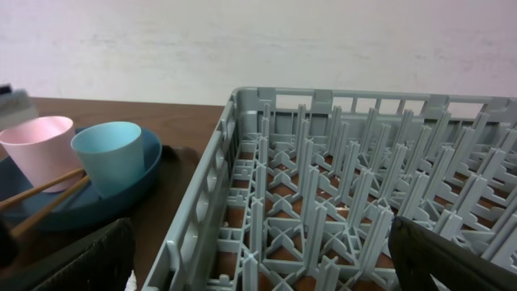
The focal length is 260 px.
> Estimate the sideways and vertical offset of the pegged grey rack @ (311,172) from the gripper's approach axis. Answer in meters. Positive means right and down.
[0.055, 0.065]
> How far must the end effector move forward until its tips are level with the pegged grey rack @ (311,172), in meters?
0.158
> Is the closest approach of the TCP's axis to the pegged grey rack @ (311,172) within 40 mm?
No.
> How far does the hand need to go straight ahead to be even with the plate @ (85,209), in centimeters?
14.9
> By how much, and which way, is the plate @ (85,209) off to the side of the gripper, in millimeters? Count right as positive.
-182
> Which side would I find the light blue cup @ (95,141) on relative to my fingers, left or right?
left
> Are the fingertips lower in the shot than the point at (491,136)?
Yes.
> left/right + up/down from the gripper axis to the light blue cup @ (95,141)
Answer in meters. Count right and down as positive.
[-0.202, 0.061]
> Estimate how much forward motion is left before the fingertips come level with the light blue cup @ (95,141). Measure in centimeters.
22.4
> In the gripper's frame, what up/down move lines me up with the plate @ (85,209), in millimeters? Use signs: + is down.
106
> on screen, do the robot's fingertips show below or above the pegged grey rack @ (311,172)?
Below.
